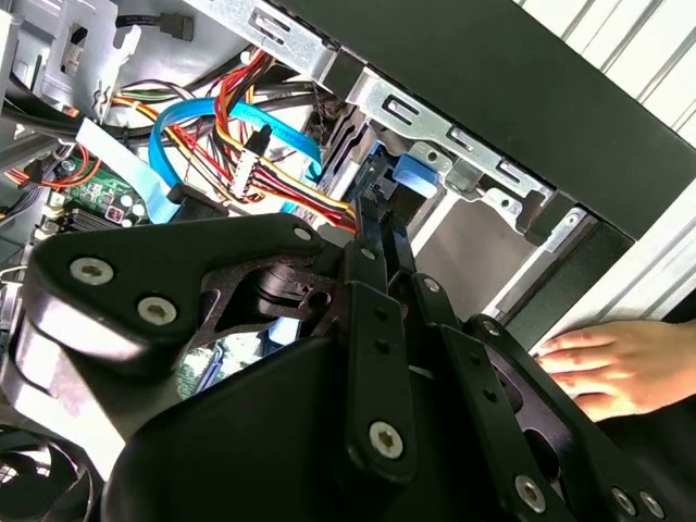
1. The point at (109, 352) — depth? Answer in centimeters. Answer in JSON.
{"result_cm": 6}
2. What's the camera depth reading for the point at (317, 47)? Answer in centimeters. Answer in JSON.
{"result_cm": 13}
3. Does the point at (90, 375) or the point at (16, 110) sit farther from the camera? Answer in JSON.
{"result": "point at (16, 110)"}
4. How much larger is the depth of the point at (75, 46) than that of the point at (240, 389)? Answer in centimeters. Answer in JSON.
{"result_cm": 15}
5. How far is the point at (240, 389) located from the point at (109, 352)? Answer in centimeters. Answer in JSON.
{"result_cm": 2}
